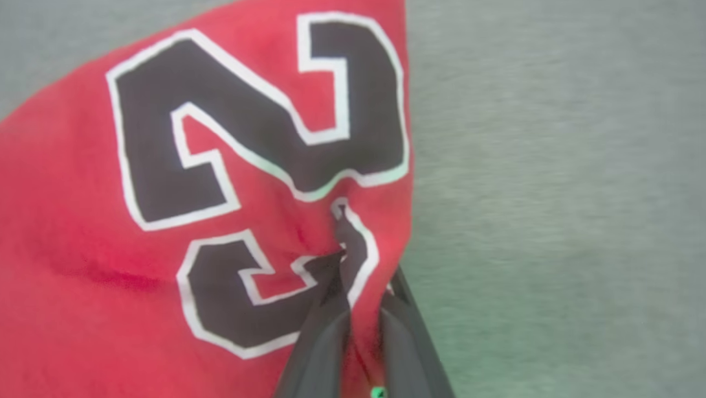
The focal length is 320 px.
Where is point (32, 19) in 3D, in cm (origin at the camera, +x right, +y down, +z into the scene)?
(-20.8, -11.7, 19.7)

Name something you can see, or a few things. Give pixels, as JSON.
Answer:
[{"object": "garment", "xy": [72, 258]}]

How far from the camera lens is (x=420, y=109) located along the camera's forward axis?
0.542 feet

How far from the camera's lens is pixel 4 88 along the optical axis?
0.184 m

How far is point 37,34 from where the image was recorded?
0.192 meters

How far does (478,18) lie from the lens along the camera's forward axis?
17.2cm

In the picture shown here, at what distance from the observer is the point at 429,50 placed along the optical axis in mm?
171

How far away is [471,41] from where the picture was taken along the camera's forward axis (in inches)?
6.64

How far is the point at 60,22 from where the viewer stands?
0.193 metres

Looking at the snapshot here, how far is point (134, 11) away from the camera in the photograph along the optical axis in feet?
0.619
